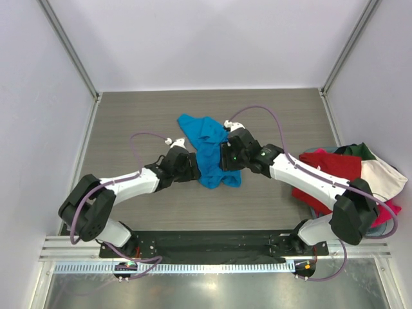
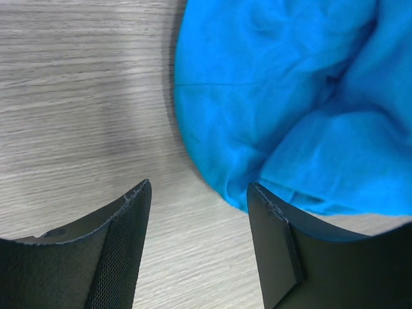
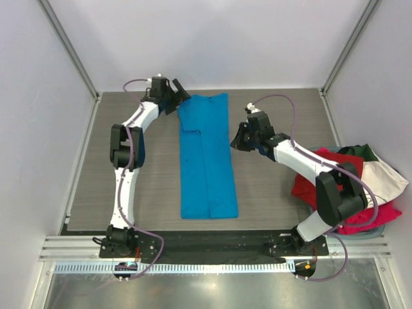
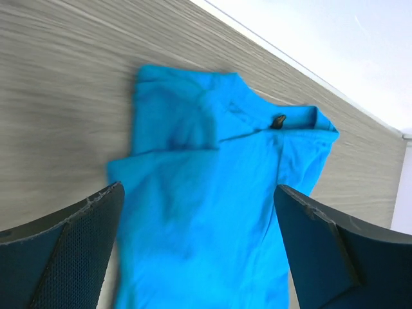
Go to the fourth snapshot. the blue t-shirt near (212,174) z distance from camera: 20 centimetres
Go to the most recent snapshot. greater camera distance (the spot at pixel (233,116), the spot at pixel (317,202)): the spot at pixel (233,116)
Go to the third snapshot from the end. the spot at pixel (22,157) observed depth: 14 centimetres
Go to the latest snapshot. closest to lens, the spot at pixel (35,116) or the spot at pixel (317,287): the spot at pixel (317,287)
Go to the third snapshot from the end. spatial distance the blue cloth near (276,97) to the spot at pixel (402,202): 10 centimetres
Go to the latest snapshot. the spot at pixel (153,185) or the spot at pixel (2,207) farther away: the spot at pixel (153,185)
